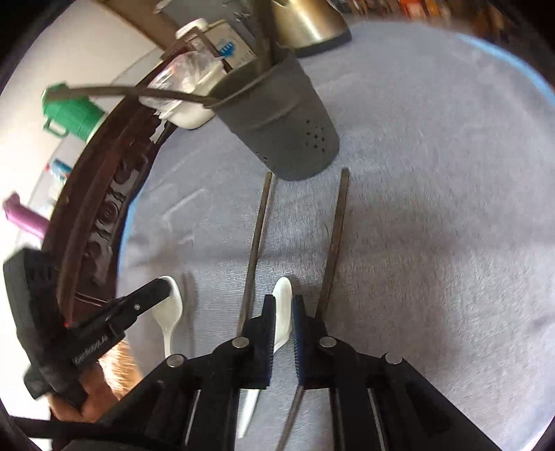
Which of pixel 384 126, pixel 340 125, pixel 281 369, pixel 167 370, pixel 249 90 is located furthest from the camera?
pixel 340 125

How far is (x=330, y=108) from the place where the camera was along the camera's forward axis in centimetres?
21.4

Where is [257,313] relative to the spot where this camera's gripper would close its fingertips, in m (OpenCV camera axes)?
(-0.020, 0.019, 0.038)

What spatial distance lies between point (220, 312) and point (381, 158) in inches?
7.87

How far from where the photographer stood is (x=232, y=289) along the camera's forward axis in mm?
187

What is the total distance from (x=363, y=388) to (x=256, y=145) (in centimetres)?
17.1

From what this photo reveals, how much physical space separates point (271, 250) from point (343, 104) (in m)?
0.193

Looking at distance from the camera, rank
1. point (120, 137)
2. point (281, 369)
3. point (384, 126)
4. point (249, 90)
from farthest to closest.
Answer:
point (120, 137) → point (384, 126) → point (281, 369) → point (249, 90)

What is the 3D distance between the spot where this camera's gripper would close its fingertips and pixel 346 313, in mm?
44

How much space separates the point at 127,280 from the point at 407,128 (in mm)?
466

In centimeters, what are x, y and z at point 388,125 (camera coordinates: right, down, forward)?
(10.6, -11.7, 16.6)

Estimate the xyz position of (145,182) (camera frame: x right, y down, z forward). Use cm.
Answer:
(-34.0, -15.8, 44.3)

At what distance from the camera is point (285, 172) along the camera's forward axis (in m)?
0.187

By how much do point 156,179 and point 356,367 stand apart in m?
0.486

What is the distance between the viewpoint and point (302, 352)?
0.077 meters

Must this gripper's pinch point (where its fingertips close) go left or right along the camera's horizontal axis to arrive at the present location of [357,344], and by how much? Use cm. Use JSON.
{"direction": "right", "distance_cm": 4.9}

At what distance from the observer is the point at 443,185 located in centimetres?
12.4

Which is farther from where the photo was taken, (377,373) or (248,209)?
(248,209)

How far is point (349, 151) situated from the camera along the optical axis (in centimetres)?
17.9

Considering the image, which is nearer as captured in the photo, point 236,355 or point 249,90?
point 236,355

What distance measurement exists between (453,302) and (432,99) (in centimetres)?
21.2

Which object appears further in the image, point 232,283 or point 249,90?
point 232,283

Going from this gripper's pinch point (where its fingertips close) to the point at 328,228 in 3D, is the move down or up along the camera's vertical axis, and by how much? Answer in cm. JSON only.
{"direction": "up", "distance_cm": 4.9}

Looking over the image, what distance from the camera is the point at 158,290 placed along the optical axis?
0.624 ft

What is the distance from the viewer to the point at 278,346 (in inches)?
5.78

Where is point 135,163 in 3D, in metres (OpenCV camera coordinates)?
(-0.396, -0.222, 0.453)

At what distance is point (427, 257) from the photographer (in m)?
0.118
